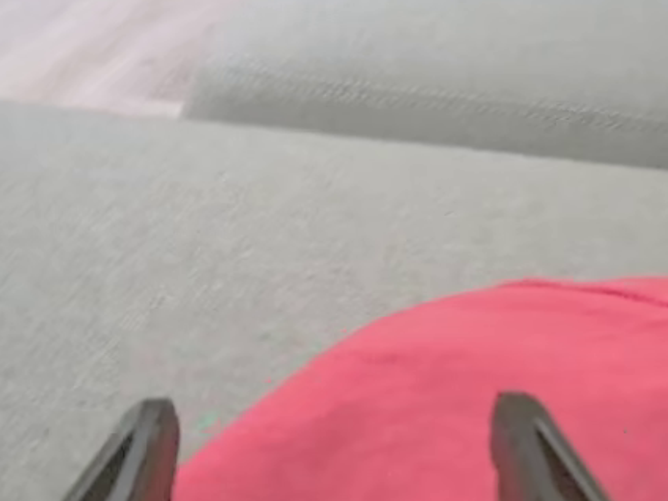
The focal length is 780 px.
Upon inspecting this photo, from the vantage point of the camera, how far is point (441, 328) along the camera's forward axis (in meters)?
0.16

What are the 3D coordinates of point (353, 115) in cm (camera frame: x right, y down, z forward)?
(1.3, -9.1, 55.5)

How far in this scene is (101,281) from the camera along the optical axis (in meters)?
0.27

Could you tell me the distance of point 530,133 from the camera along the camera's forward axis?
0.53 meters

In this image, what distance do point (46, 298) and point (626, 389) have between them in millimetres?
197

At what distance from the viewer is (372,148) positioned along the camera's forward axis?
0.38m

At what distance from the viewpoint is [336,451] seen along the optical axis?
5.59 inches

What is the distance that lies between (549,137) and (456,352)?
1.318 feet

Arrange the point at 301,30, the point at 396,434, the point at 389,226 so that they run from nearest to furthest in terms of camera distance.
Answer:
the point at 396,434
the point at 389,226
the point at 301,30

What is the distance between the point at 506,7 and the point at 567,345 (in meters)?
0.49

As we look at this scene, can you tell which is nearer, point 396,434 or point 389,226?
point 396,434

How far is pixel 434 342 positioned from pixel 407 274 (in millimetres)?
123

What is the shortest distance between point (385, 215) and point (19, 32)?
147.5 centimetres

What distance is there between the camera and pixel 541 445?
93 millimetres

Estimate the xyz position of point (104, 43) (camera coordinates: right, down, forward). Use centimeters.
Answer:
(-43.3, -38.6, 152.8)

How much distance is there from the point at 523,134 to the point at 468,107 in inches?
1.61

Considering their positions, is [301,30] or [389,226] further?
[301,30]

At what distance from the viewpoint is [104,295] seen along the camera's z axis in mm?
264

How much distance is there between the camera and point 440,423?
141 mm

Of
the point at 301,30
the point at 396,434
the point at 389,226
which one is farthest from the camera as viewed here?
the point at 301,30

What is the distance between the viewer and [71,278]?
273 mm

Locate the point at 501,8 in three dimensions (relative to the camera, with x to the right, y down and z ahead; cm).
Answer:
(12.1, -17.2, 59.0)
